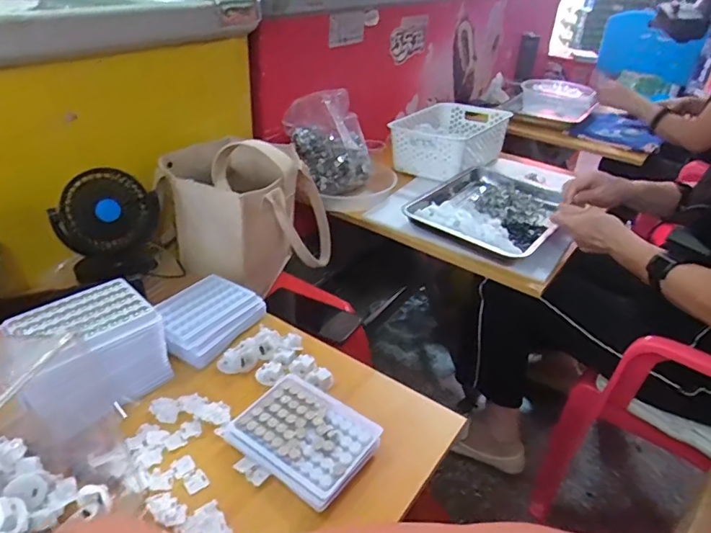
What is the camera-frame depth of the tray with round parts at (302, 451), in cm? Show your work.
Opposite edges: (258, 398), (356, 474)
True size across the line of sight ~ 12.6 cm
Size in the image = sqrt((356 - 258)**2 + (474 - 398)**2) = 124 px
Focal length ~ 520 px
Distance from the camera = focal length * true size / size in the image = 520 * 12.6 / 124 = 52.8 cm
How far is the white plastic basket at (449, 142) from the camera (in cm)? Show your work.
Opposite edges: (387, 125), (503, 143)
True size across the line of sight ~ 29.9 cm
Size in the image = sqrt((503 - 387)**2 + (143 - 125)**2) = 117 px
Distance from the camera = focal length * true size / size in the image = 520 * 29.9 / 117 = 132.9 cm
